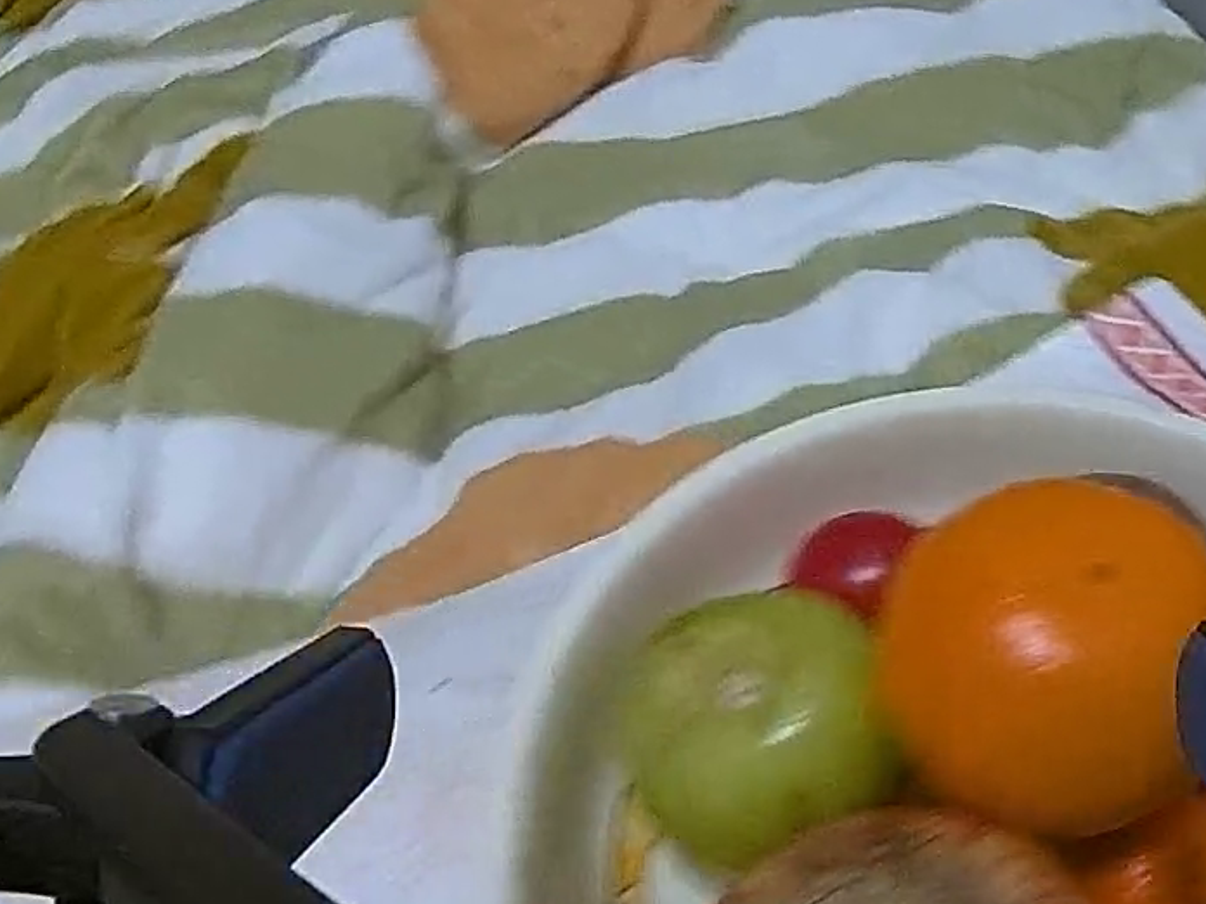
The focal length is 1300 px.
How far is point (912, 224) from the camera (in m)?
0.654
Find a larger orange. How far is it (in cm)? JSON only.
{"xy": [1040, 612], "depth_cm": 18.6}
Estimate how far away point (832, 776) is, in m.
0.202
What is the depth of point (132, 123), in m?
0.699
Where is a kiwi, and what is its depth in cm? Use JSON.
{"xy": [905, 901], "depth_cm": 16.9}
